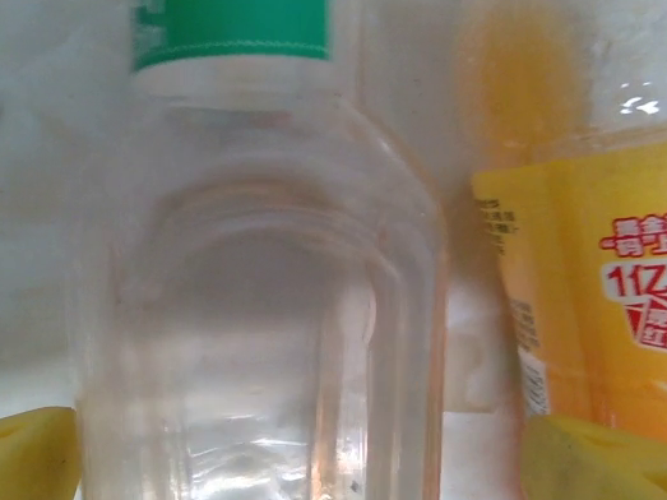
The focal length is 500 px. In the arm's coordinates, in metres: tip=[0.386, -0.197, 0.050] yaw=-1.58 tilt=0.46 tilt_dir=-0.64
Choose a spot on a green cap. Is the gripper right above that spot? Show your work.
Green cap: pixel (232, 0)
Where the gripper would land: (263, 377)
Offset right in the image ≈ -0.015 m
Offset up in the image ≈ 0.072 m
Image right, in the arm's axes = (cos(yaw), sin(yaw)) = (cos(-1.58), sin(-1.58)) = (-0.009, -1.000)
Image up, in the arm's axes = (-sin(yaw), cos(yaw)) = (1.000, -0.009)
Move = offset right × image right + offset up × image up = -0.015 × (-0.009, -1.000) + 0.072 × (1.000, -0.009) = (0.072, 0.014) m
Goal = tip + move = (0.386, -0.197) + (0.072, 0.014) = (0.458, -0.183) m
Length of the move = √(0.072² + 0.014²) = 0.073 m
Lined up (within 0.02 m)? 0.073 ≥ 0.02, so no
